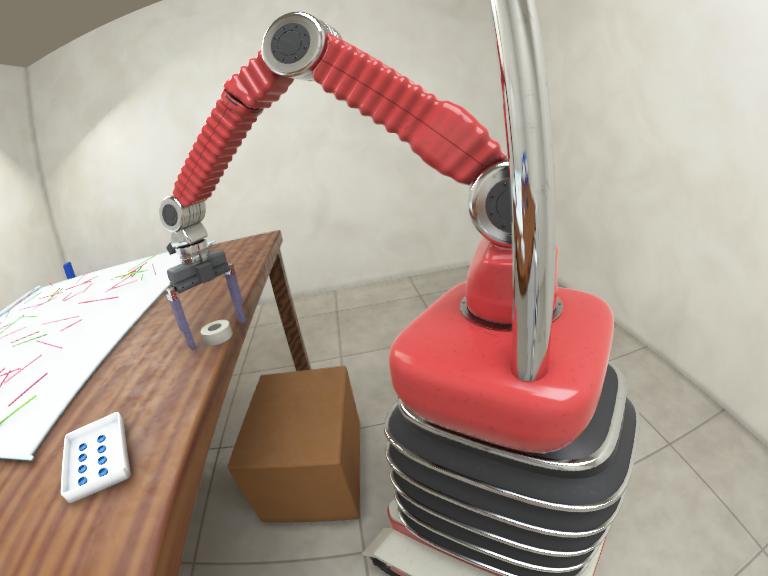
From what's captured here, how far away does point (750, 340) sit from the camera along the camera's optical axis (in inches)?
38.52

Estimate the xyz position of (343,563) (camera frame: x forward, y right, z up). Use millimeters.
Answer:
(946, -126, -854)

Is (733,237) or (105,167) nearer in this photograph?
(733,237)

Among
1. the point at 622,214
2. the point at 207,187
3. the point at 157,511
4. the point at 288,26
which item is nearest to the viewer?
the point at 157,511

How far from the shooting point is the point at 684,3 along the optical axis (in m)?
0.850

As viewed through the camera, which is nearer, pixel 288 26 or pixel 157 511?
pixel 157 511

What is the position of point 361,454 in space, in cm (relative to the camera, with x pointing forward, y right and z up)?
(139.0, -8.9, -65.9)

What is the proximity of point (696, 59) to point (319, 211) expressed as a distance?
2.529m

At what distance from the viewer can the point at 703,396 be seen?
4.033 ft

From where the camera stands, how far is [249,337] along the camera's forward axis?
7.992 ft

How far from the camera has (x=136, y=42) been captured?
1994 millimetres

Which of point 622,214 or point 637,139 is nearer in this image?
point 637,139

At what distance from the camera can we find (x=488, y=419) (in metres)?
0.458

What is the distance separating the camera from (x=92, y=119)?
7.020ft

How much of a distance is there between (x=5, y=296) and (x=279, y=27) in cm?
290.0

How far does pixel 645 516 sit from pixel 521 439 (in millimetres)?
963

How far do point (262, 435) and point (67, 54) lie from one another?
3.326 m

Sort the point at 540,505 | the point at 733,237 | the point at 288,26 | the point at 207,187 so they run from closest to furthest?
the point at 288,26 < the point at 540,505 < the point at 207,187 < the point at 733,237

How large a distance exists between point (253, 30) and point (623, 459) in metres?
3.024

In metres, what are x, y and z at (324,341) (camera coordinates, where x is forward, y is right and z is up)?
(2.264, -0.363, -0.327)

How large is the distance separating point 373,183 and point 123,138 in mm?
2024

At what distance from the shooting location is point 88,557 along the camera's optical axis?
0.267 m

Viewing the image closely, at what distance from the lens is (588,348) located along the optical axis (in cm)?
46.3
